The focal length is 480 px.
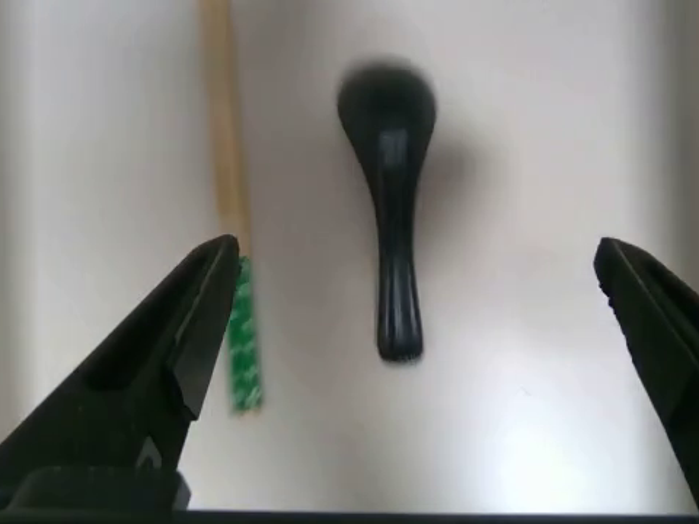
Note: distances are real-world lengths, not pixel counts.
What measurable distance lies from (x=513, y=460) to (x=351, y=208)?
0.155m

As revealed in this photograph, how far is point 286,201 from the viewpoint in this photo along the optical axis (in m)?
0.228

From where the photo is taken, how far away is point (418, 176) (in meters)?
0.224

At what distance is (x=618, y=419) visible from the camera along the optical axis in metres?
0.237

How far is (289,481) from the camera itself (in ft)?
0.817

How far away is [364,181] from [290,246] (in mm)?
48

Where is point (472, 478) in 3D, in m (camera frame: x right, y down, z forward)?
(0.064, 0.113, 0.242)

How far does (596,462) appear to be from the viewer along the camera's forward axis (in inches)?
9.37

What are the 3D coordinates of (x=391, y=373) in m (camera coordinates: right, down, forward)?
(0.022, 0.058, 0.244)

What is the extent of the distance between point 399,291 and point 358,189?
54 mm

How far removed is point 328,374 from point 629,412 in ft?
0.523

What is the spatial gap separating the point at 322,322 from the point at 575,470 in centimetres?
15.4

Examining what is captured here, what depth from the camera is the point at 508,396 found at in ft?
0.789

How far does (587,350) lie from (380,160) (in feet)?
0.476

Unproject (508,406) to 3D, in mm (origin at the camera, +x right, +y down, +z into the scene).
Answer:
(83, 76, 240)

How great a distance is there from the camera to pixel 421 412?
0.243 meters

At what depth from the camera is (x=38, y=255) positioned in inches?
9.49

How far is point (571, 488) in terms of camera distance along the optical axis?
9.46 inches
